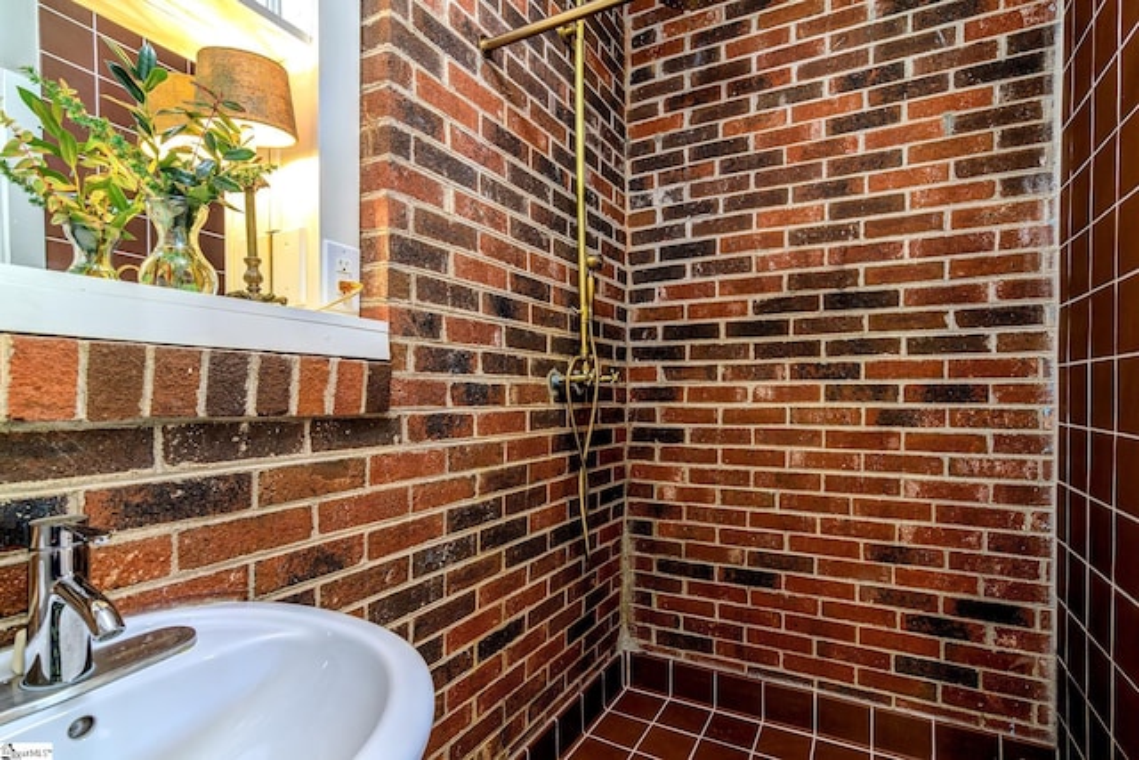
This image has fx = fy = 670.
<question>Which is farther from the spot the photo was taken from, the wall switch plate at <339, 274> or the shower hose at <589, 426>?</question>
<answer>shower hose</answer>
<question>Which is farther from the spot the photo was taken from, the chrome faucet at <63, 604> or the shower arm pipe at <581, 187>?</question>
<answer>shower arm pipe</answer>
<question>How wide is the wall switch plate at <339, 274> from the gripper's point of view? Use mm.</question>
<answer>63</answer>
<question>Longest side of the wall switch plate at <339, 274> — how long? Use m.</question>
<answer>0.120</answer>
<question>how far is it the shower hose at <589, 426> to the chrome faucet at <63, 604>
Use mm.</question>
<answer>1148</answer>
